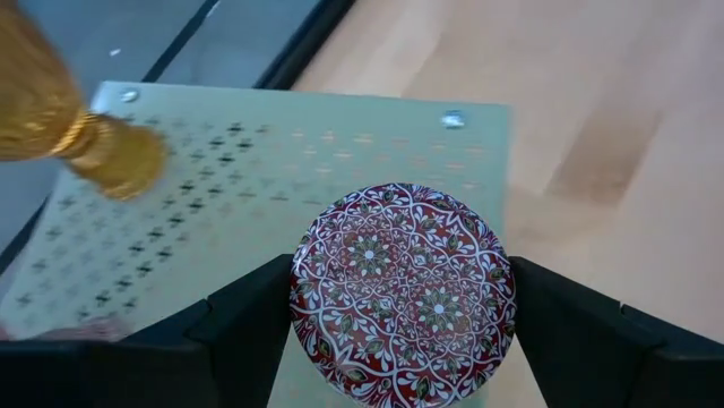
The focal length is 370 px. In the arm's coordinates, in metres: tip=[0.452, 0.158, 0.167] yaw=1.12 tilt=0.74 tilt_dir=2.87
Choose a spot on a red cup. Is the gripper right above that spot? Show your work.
Red cup: at (403, 296)
Spot straight below the gripper: (399, 271)
Offset right in the picture: about 0.002 m
Offset up in the picture: about -0.008 m
Picture right, in the arm's axes = (cos(yaw), sin(yaw)) = (cos(1.12), sin(1.12)) = (0.436, 0.900)
Picture up, in the arm's axes = (-sin(yaw), cos(yaw)) = (-0.900, 0.436)
Move = offset right * picture right + offset up * picture up = 0.002 * (0.436, 0.900) + (-0.008) * (-0.900, 0.436) = (0.008, -0.002) m
New position = tip + move = (0.452, 0.158) + (0.008, -0.002) = (0.460, 0.156) m
Length of the move = sqrt(0.008^2 + (-0.002)^2) = 0.008 m
Lined up (within 0.02 m)? 0.008 < 0.02, so yes
